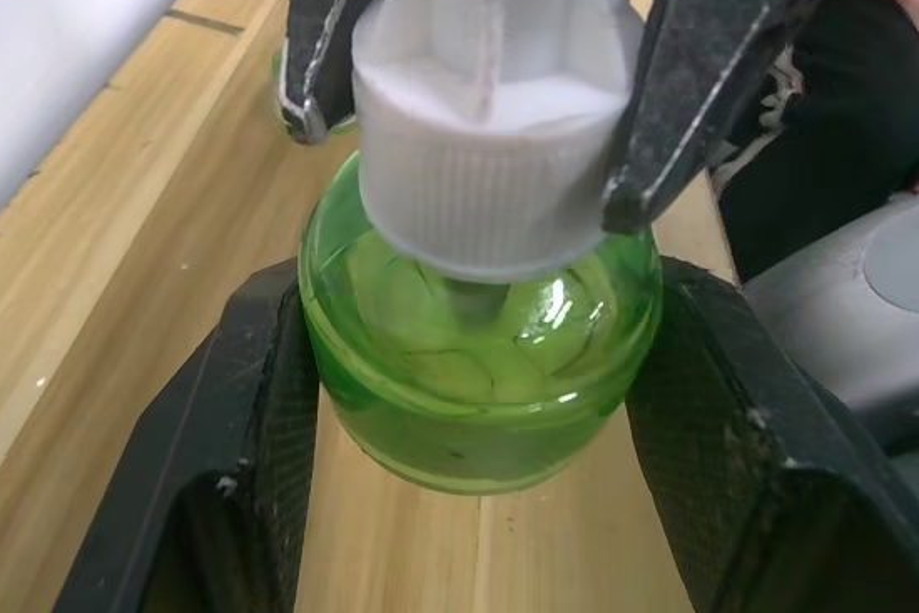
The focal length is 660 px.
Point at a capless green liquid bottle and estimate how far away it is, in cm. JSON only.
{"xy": [472, 386], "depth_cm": 6.9}
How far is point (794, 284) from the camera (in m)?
0.327
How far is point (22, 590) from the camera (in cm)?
16.0
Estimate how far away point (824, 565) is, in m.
0.057
